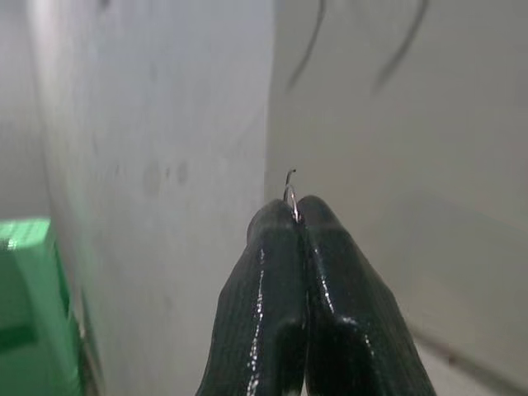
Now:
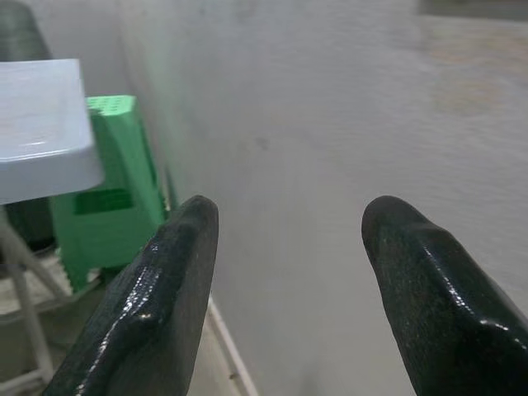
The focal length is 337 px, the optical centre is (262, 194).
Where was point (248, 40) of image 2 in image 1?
[153, 208]
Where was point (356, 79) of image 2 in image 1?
hidden
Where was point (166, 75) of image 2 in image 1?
[85, 203]
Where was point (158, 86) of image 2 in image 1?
[78, 210]
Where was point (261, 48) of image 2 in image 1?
[163, 218]
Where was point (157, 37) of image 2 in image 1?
[79, 168]
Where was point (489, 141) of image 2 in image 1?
hidden
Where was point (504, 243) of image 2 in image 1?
out of view
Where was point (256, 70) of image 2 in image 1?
[160, 234]
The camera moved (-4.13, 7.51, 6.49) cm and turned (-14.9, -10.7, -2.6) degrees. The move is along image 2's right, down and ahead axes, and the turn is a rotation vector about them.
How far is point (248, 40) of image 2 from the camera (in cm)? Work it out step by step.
In image 1: (153, 208)
Lens distortion: small
Corrected for the turn = (153, 208) rotated by (14.9, 10.7, 2.6) degrees = (219, 117)
Disparity in y = 117 - 40 = 77 px
Pixels from centre = 117 - 194 = -77 px
Depth = (focal length · move down - pixels from centre · move ahead) / disparity = (337 · 7.51 - (-77) · 6.49) / 77 = (2530.87 - (-499.73)) / 77 = 3030.6 / 77 = 39.4 cm
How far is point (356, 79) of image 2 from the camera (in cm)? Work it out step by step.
In image 1: hidden, so can't triangulate
Depth by eye ≈ 24.8 cm
